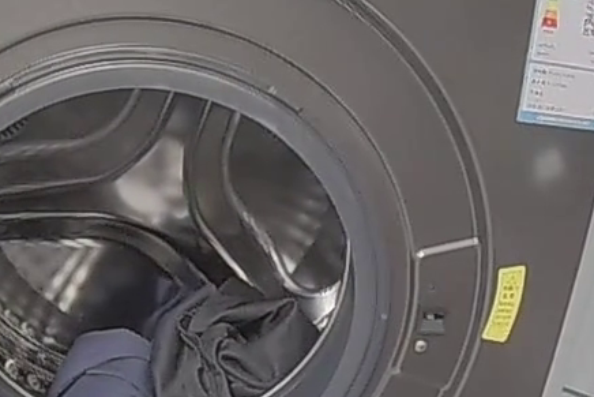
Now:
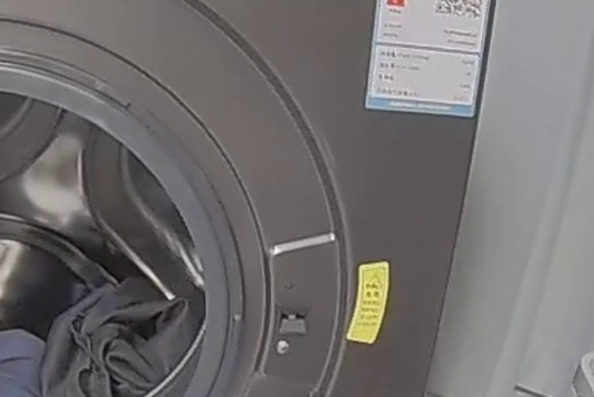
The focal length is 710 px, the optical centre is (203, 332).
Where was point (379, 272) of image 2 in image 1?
[516, 275]
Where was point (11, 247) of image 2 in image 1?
[97, 247]
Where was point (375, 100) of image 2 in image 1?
[525, 114]
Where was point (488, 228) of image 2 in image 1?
hidden
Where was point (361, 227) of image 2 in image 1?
[503, 232]
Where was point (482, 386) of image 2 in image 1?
hidden
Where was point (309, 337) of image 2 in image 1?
[446, 336]
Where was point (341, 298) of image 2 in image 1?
[478, 299]
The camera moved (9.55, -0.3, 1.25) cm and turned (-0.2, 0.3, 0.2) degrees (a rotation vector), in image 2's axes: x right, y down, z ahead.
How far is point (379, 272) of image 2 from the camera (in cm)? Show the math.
Same point in image 1: (516, 275)
Lens distortion: too large to triangulate
Estimated depth ≈ 43.9 cm
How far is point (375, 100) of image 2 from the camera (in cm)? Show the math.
Same point in image 1: (525, 114)
Lens distortion: too large to triangulate
Estimated depth ≈ 39.0 cm
